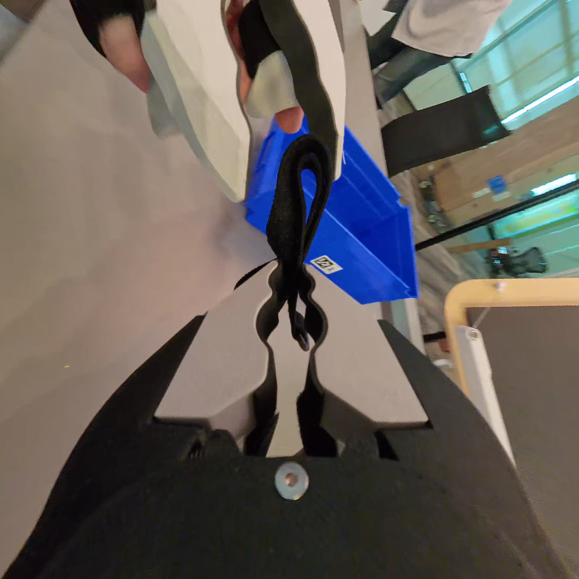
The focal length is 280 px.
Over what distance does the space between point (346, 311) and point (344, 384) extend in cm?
3.2

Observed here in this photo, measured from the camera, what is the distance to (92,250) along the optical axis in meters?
0.230

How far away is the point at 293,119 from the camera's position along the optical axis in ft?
0.513

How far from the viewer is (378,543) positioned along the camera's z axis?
0.139ft

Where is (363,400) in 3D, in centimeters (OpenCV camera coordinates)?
(1.8, 2.7, 6.7)

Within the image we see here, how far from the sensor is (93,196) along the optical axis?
24.2 cm

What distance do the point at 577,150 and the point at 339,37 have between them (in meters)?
4.059

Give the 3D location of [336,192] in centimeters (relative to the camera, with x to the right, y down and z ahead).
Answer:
(8.8, -18.6, 52.3)

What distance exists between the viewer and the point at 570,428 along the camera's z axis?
0.278m

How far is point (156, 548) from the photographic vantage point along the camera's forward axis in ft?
0.136

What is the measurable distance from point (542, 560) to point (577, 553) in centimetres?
34.8

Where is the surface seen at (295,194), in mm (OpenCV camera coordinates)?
(2, -44, 125)

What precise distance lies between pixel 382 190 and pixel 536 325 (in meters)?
0.320

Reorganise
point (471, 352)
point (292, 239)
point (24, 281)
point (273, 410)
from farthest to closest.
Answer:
point (471, 352)
point (24, 281)
point (292, 239)
point (273, 410)

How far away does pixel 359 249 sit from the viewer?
1.171ft

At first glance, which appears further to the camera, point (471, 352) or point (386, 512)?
point (471, 352)

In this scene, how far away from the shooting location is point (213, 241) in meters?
0.319

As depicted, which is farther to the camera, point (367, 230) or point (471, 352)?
point (367, 230)

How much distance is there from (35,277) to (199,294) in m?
0.127

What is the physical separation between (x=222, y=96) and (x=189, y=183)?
0.829 feet

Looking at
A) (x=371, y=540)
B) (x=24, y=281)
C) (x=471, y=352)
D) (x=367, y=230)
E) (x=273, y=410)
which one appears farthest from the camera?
(x=367, y=230)

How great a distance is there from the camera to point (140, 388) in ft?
0.230
